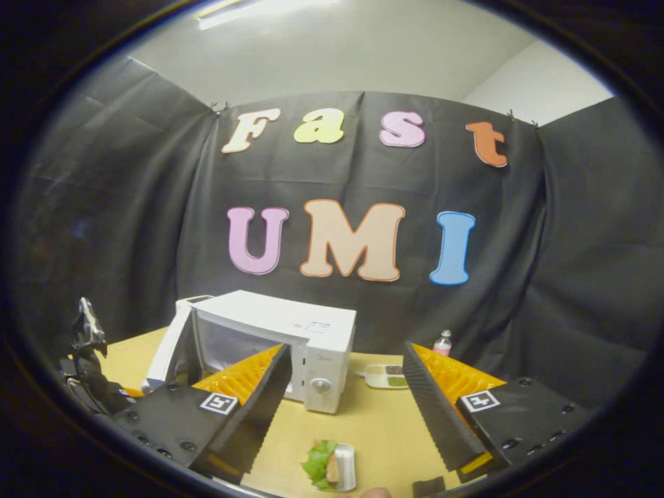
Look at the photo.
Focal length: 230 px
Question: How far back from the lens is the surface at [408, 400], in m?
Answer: 0.471 m.

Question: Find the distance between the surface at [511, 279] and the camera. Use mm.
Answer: 674 mm.

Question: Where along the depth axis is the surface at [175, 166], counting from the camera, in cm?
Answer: 79.8 cm.

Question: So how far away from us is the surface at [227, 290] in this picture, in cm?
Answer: 89.0 cm.

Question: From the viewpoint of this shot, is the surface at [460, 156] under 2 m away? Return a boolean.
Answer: True

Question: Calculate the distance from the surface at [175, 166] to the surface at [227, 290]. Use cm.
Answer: 73.9 cm.

